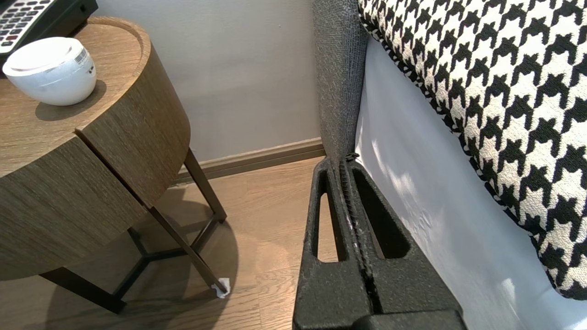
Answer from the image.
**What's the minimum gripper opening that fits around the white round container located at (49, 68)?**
78 millimetres.

